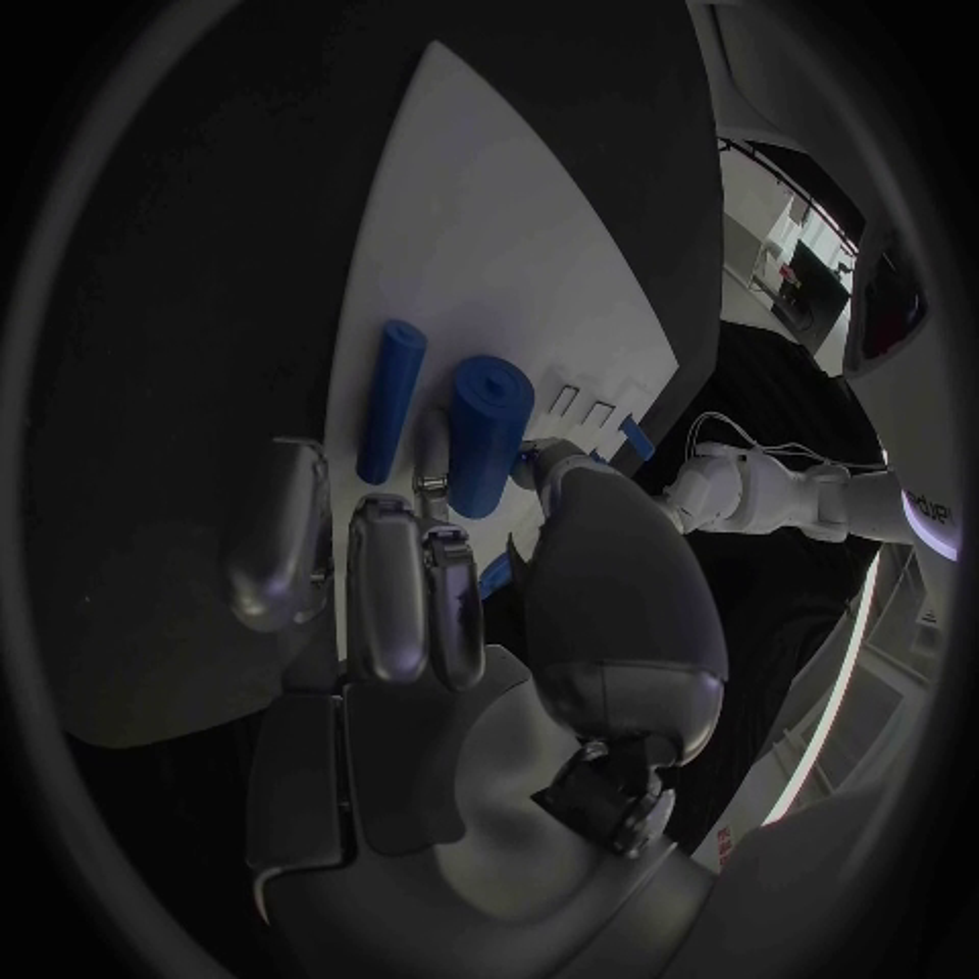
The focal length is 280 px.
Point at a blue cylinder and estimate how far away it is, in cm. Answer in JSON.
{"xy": [402, 347], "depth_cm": 7.0}
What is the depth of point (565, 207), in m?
0.082
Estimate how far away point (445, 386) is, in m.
0.111
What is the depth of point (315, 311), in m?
0.065
